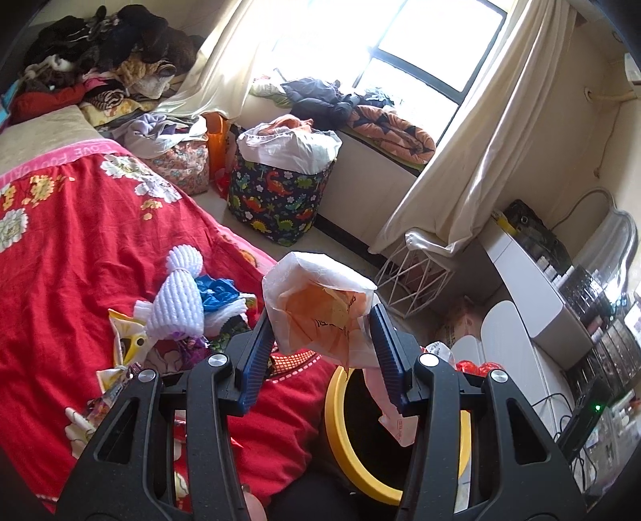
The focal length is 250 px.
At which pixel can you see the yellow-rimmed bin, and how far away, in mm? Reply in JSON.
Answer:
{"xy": [340, 437], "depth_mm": 213}

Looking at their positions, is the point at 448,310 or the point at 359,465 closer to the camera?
the point at 359,465

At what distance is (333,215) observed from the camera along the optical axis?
5.178 ft

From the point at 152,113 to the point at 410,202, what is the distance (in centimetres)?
156.8

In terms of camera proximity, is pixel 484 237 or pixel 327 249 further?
pixel 327 249

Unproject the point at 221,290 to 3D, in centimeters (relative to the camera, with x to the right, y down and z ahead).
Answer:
(-11.7, 4.2, 27.6)

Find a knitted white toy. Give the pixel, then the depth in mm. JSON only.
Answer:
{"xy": [180, 305], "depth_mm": 199}

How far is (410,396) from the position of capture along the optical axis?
0.202ft

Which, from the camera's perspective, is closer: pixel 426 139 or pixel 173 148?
pixel 173 148

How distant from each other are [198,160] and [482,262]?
5.844 feet

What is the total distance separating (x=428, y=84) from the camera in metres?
1.543

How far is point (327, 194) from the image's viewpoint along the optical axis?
1.518 metres

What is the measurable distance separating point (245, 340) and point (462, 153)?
1316mm

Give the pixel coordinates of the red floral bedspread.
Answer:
(80,257)

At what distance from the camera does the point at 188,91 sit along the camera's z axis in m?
1.174

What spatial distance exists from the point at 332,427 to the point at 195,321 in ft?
0.604

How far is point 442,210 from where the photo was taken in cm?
119.2

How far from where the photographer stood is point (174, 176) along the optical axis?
1.112 metres

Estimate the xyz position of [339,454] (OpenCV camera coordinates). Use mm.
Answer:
(21, 215, 202)

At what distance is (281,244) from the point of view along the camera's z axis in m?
1.344
